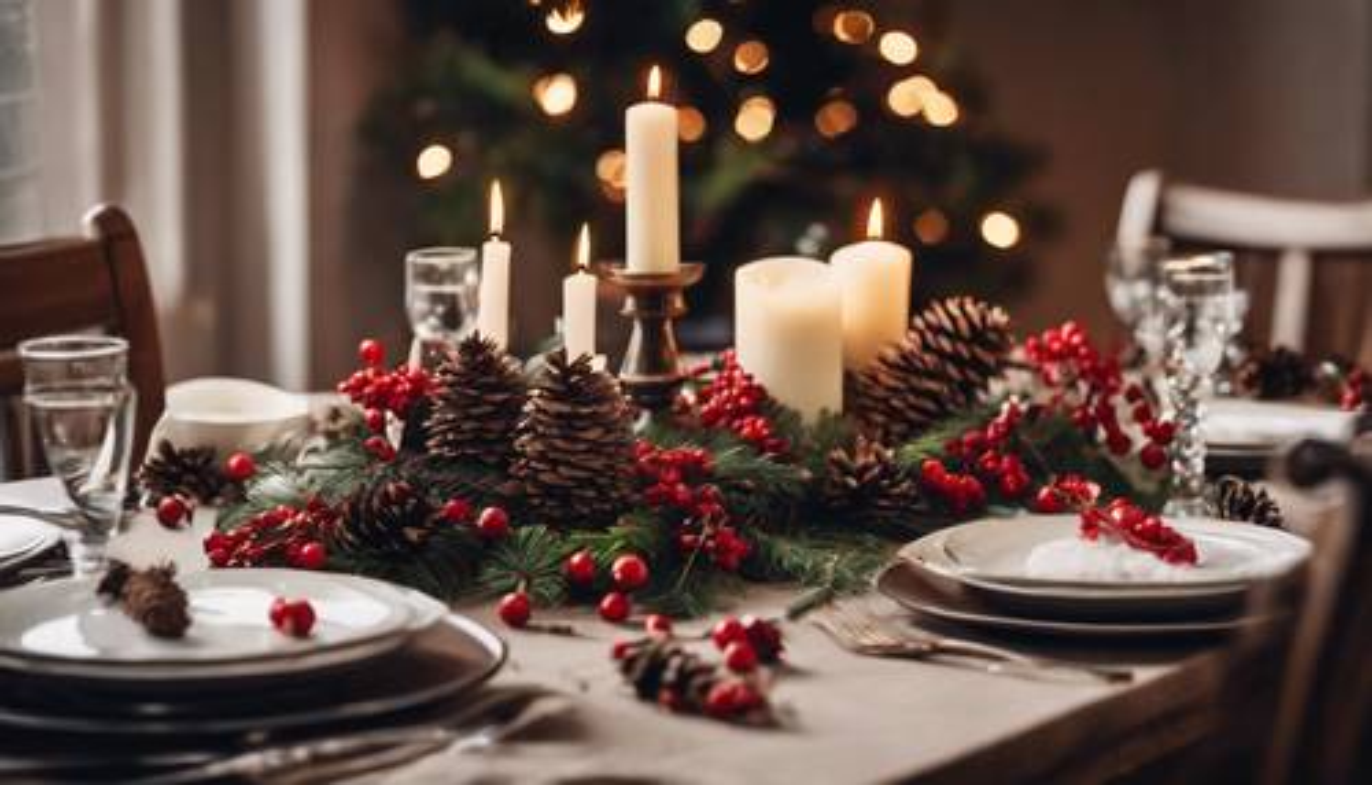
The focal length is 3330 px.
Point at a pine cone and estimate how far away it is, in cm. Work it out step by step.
Pixel: (574, 446)
Edges: (563, 352), (580, 525)
Size in the image = √((580 − 563)² + (525 − 352)²) = 174 px
Physical size ≈ 10.4 cm
Depth = focal length × physical size ÷ size in the image = 3330 × 10.4 ÷ 174 = 199.0 cm
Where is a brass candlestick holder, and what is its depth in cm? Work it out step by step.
Pixel: (654, 333)
Edges: (648, 421), (654, 273)
Size in the image = √((654 − 648)² + (421 − 273)²) = 148 px
Physical size ≈ 9.7 cm
Depth = focal length × physical size ÷ size in the image = 3330 × 9.7 ÷ 148 = 218.2 cm
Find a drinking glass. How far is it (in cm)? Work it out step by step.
Pixel: (1195, 360)
Edges: (1184, 514), (1203, 253)
Size in the image = √((1203 − 1184)² + (514 − 253)²) = 262 px
Physical size ≈ 16.9 cm
Depth = focal length × physical size ÷ size in the image = 3330 × 16.9 ÷ 262 = 214.8 cm
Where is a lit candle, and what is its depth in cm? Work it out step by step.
Pixel: (651, 182)
Edges: (651, 69), (651, 270)
Size in the image = 270 − 69 = 201 px
Physical size ≈ 12.9 cm
Depth = focal length × physical size ÷ size in the image = 3330 × 12.9 ÷ 201 = 213.7 cm
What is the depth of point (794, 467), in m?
2.072
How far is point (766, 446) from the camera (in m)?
2.113
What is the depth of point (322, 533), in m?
1.966
